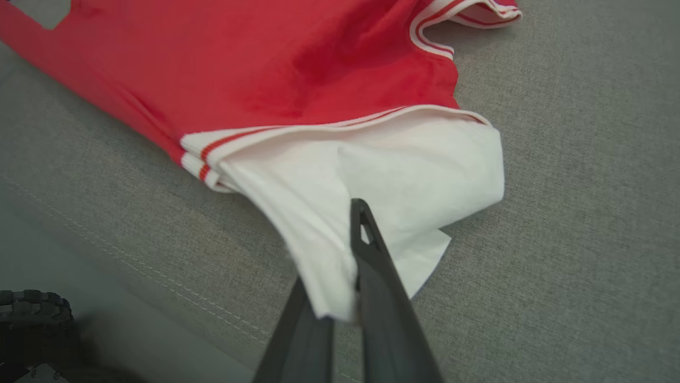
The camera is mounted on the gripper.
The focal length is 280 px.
Q1. Guess how far pixel 162,245 is from the lens. [mm] Number only.
A1. 179

Q2. the depth at pixel 66,205, in mm? Number only.
A2. 195

Q3. Pixel 466,301 — depth, in mm? Number only.
A3. 148

Q4. Can you tell if pixel 511,290 is closer to the camera than pixel 341,97? (Y/N)
A4. Y

Q5. which of pixel 199,52 and pixel 110,7 does the camera see from farther away
A5. pixel 110,7

